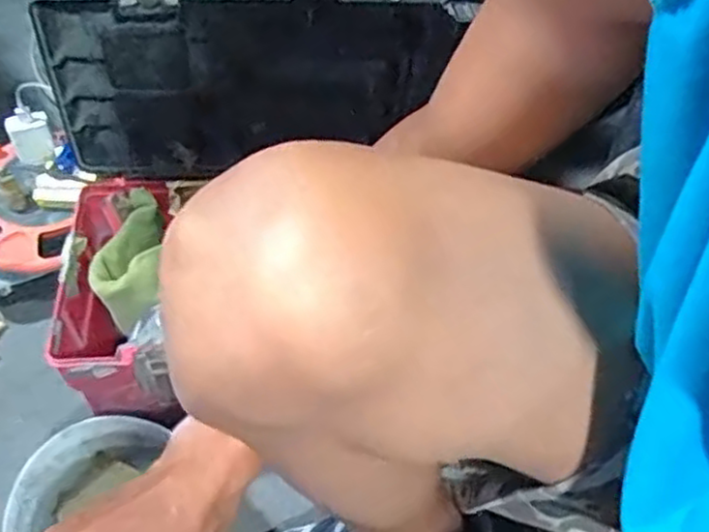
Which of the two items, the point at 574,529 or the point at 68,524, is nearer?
the point at 68,524

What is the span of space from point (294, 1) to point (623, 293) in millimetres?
353

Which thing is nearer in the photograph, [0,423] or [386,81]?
[386,81]

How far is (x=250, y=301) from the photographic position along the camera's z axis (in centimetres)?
21.6

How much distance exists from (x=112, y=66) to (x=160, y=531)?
396 millimetres

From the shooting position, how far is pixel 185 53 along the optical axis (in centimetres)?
58.8

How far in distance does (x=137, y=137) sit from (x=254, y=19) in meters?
0.182

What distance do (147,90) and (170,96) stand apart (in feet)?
0.066

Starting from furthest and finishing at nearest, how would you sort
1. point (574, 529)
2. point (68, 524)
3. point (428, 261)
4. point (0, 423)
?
1. point (0, 423)
2. point (574, 529)
3. point (68, 524)
4. point (428, 261)

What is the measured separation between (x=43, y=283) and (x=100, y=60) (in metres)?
0.292

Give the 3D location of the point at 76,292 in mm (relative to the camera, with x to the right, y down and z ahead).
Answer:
(-241, 21, 628)

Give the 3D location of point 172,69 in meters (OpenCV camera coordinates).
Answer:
(-0.155, -0.168, 0.602)

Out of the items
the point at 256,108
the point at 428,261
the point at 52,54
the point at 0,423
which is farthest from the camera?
the point at 0,423

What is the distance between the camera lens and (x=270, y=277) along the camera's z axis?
21.6 cm

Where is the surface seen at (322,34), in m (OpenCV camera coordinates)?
(-0.027, -0.193, 0.585)

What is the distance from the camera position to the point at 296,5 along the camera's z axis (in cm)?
54.9

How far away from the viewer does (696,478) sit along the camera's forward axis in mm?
282

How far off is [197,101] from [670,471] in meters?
0.494

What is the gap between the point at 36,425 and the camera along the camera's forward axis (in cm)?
72.8

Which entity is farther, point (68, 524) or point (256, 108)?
point (256, 108)

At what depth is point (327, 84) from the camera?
63.7 centimetres

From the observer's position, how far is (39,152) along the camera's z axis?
778 millimetres

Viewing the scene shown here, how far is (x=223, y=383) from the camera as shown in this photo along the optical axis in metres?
0.240
